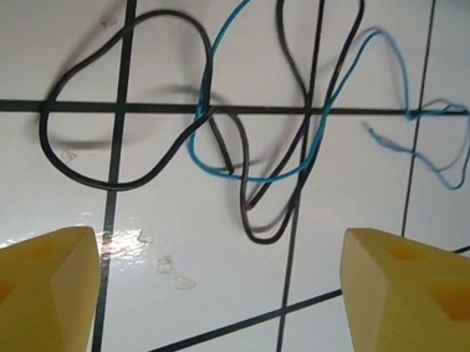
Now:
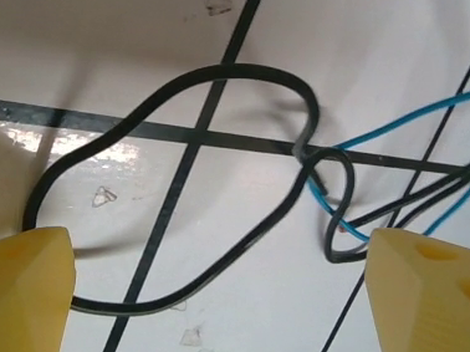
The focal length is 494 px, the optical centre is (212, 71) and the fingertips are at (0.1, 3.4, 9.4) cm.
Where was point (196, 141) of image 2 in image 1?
[120, 111]
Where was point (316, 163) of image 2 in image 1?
[211, 117]
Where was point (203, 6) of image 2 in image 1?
[99, 23]
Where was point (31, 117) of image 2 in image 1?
[14, 107]
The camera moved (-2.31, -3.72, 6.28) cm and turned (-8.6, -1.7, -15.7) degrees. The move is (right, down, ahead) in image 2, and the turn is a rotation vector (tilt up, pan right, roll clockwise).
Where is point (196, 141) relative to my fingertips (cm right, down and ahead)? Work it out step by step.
In image 1: (120, 111)
Lens distortion: small
Without the rotation = (120, 111) rotated by (8.6, 1.7, 15.7) degrees = (137, 13)
Parallax in y = 13 - 141 = -128 px
Pixels from centre = 13 - 71 = -58 px
Depth = (focal length * move down - pixels from centre * move ahead) / parallax = (494 * (-3.72) - (-58) * 6.28) / (-128) = (-1837.68 - (-364.24)) / (-128) = -1473.44 / (-128) = 11.5 cm
Right of the camera = (x - centre x) * depth / focal length = (196 - 212) * 11.5 / 494 = -0.4 cm
Down from the camera = (y - centre y) * depth / focal length = (141 - 71) * 11.5 / 494 = 1.6 cm
From the fingertips = (right, down, depth) - fingertips = (-0.4, 1.6, 11.5) - (0.1, 3.4, 9.4) = (-0.5, -1.8, 2.1) cm
Is that point where the fingertips would close? no
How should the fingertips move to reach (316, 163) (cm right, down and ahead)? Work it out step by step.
In image 1: (211, 117)
Lens distortion: small
Without the rotation = (211, 117) rotated by (8.6, 1.7, 15.7) degrees = (223, 44)
Parallax in y = 44 - 163 = -119 px
Pixels from centre = 44 - 71 = -27 px
Depth = (focal length * move down - pixels from centre * move ahead) / parallax = (494 * (-3.72) - (-27) * 6.28) / (-119) = (-1837.68 - (-169.56)) / (-119) = -1668.12 / (-119) = 14.0 cm
Right of the camera = (x - centre x) * depth / focal length = (316 - 212) * 14.0 / 494 = 2.9 cm
Down from the camera = (y - centre y) * depth / focal length = (163 - 71) * 14.0 / 494 = 2.6 cm
From the fingertips = (right, down, depth) - fingertips = (2.9, 2.6, 14.0) - (0.1, 3.4, 9.4) = (2.8, -0.8, 4.6) cm
Is that point where the fingertips would close? no
